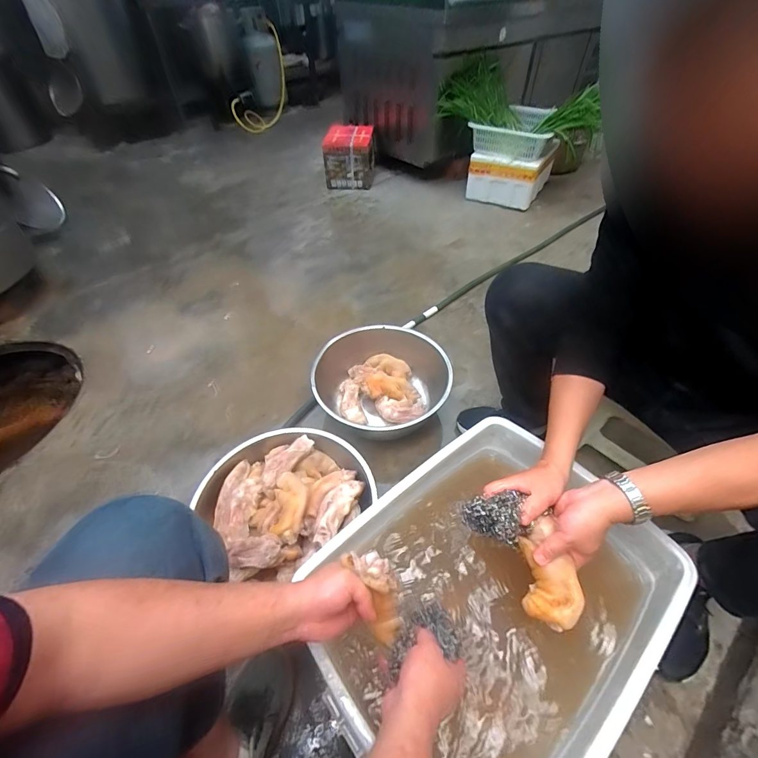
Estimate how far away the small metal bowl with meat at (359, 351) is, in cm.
110.9
